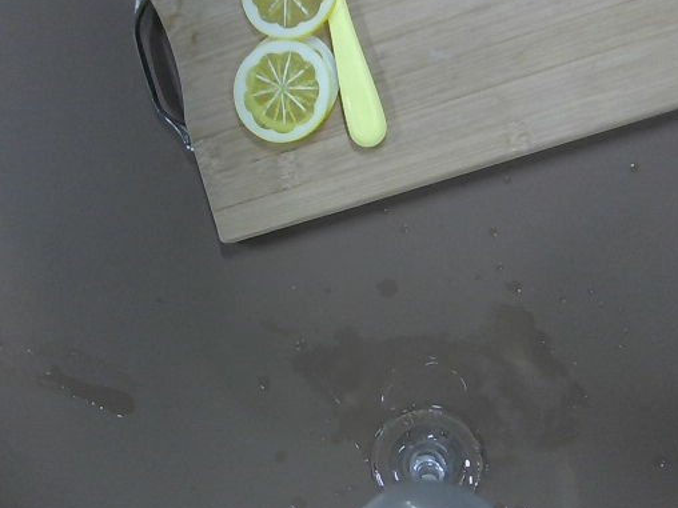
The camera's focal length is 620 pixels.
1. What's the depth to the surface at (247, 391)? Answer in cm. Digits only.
39.6
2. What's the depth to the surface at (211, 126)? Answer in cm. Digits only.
37.9
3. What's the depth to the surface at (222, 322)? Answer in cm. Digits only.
39.7
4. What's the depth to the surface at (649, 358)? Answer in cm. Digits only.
36.3
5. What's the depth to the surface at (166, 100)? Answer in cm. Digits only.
39.8
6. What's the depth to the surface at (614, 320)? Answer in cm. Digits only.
36.5
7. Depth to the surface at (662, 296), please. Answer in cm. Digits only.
36.1
